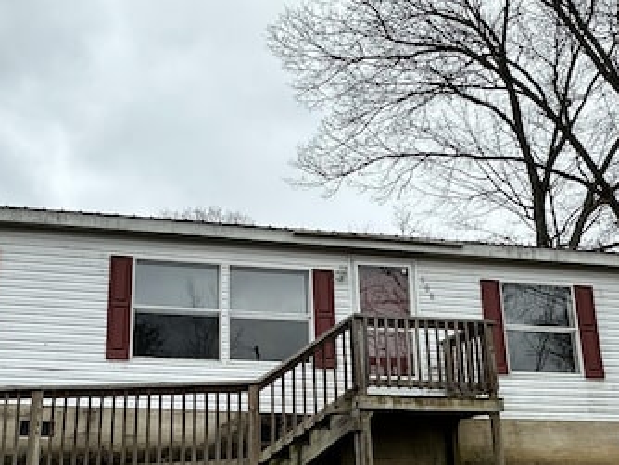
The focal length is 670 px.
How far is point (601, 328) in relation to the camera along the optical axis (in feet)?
35.0

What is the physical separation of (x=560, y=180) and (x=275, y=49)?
9.19 meters

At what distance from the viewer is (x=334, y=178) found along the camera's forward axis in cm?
1932

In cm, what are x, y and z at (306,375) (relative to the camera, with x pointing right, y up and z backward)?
(-5, -196, -907)

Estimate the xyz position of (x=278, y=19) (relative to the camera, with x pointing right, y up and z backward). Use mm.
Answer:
(-900, 5701, -18658)

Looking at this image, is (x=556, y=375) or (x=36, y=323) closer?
(x=36, y=323)

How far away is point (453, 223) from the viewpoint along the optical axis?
70.9ft

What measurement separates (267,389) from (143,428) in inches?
67.7

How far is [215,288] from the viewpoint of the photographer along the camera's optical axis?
9349 millimetres

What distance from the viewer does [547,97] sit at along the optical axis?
19.6 m

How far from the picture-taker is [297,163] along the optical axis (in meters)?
19.7

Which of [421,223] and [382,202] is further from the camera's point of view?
[421,223]

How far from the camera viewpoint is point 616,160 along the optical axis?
65.4 ft

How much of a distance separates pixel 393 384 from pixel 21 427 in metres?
4.61

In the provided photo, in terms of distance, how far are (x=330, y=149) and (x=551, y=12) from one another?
6.42 m

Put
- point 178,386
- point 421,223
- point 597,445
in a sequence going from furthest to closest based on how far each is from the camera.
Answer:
point 421,223 → point 597,445 → point 178,386

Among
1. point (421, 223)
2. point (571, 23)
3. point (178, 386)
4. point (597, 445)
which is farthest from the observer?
point (421, 223)

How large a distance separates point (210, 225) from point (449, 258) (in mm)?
3669

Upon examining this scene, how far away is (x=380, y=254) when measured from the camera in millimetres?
10157

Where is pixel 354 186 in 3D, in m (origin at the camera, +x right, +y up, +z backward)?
(1.22, 1.27, -19.44)

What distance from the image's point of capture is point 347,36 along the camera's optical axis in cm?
1881

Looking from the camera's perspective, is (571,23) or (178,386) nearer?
(178,386)

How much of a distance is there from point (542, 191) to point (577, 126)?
207 cm
